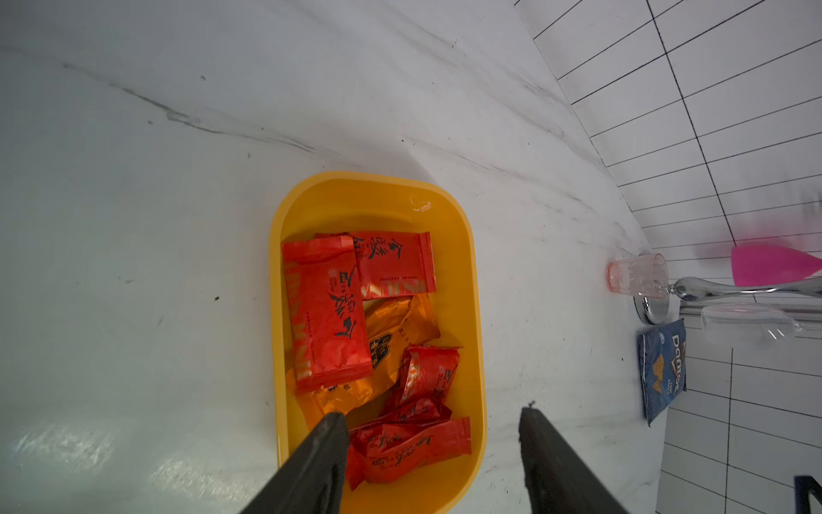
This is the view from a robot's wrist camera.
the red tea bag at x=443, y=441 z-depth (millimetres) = 232
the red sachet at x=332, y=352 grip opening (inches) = 2.0
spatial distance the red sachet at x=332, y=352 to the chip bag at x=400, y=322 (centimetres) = 6.8
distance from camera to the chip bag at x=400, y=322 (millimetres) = 256
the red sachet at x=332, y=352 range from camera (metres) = 0.208
